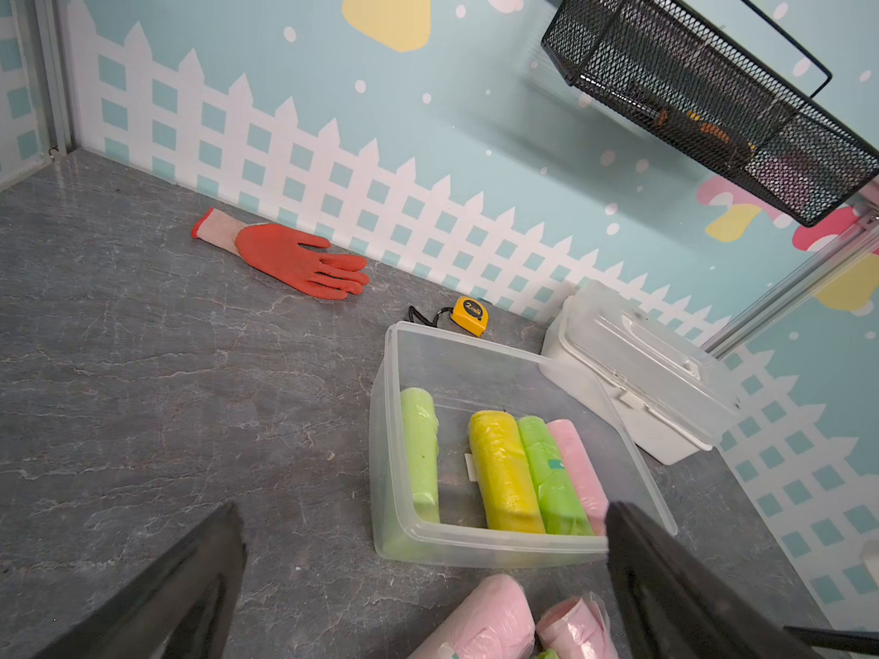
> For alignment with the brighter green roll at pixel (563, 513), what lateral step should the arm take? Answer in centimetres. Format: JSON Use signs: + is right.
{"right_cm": 14.3}
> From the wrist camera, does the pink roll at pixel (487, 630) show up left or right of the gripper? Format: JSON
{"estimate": "right"}
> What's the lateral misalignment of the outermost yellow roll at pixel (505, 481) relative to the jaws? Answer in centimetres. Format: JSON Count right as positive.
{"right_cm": 8.4}
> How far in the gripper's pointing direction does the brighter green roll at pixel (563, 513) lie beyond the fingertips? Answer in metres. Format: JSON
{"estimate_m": 0.184}
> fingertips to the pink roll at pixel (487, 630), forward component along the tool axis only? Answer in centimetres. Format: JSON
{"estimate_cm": 8.1}
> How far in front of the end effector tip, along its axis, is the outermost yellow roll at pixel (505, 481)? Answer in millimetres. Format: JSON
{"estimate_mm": 194}
